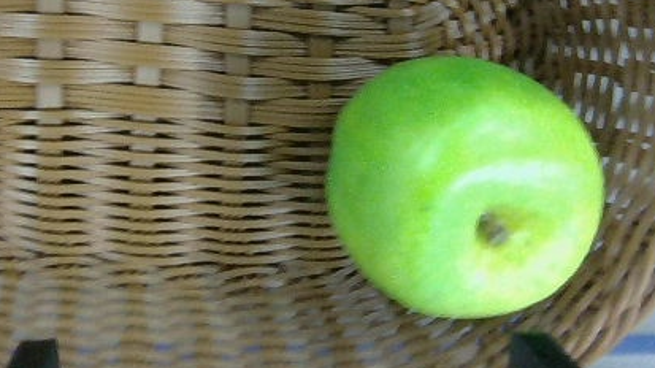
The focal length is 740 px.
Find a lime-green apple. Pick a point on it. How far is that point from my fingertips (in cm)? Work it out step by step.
Where the fingertips would meet: at (279, 351), depth: about 16.0 cm
Lime-green apple: at (467, 184), depth: about 21.0 cm
Forward = object depth - fingertip depth = 21.0 - 16.0 = 5.0 cm
Right of the fingertips: about 5.7 cm
Down from the fingertips: about -2.9 cm
Distance = sqrt(forward^2 + right^2 + down^2) = sqrt(5.0^2 + 5.7^2 + (-2.9)^2) = 8.1 cm
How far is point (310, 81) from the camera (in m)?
0.272
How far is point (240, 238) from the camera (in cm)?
28.7
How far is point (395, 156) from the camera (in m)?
0.218
